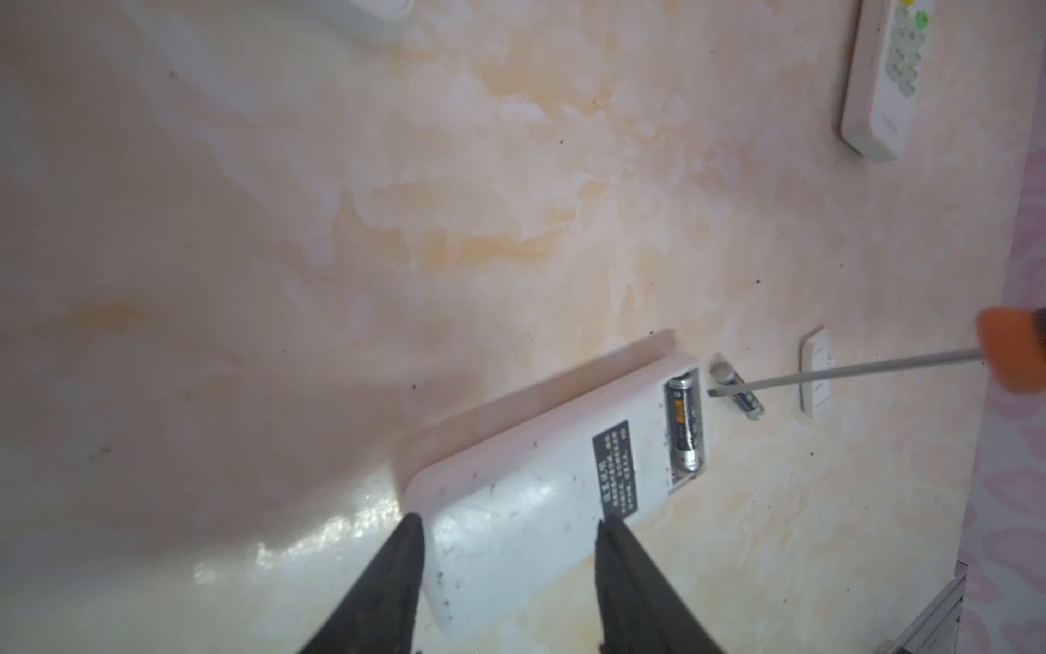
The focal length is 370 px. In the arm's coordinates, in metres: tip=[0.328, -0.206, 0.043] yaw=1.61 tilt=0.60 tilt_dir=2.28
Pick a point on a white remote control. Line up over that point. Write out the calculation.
White remote control: at (526, 510)
Spot straight below the gripper: (476, 501)
Gap right in the picture ≈ 0.018 m
Gap up in the picture ≈ -0.008 m
Picture right, in the arm's axes = (cos(yaw), sin(yaw)) = (cos(1.61), sin(1.61)) = (-0.039, 0.999)
Picture up, in the arm's axes = (-sin(yaw), cos(yaw)) = (-0.999, -0.039)
Move = gap right × picture right + gap up × picture up = 0.018 × (-0.039, 0.999) + (-0.008) × (-0.999, -0.039) = (0.007, 0.018) m
Goal = tip + move = (0.328, -0.206) + (0.007, 0.018) = (0.335, -0.188) m
Length of the move = √(0.007² + 0.018²) = 0.019 m
Lined up already (within 0.02 m)? 0.019 < 0.02, so yes
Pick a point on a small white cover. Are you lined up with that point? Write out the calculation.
Small white cover: at (816, 395)
Spot straight below the gripper: (476, 501)
Gap right in the picture ≈ 0.244 m
Gap up in the picture ≈ -0.007 m (as if seen from straight overhead; perspective puts the point's pixel above the landing spot)
Picture right, in the arm's axes = (cos(yaw), sin(yaw)) = (cos(1.61), sin(1.61)) = (-0.039, 0.999)
Picture up, in the arm's axes = (-sin(yaw), cos(yaw)) = (-0.999, -0.039)
Move = gap right × picture right + gap up × picture up = 0.244 × (-0.039, 0.999) + (-0.007) × (-0.999, -0.039) = (-0.003, 0.244) m
Goal = tip + move = (0.328, -0.206) + (-0.003, 0.244) = (0.325, 0.038) m
Length of the move = √((-0.003)² + 0.244²) = 0.244 m
Lined up (within 0.02 m)? 0.244 ≥ 0.02, so no
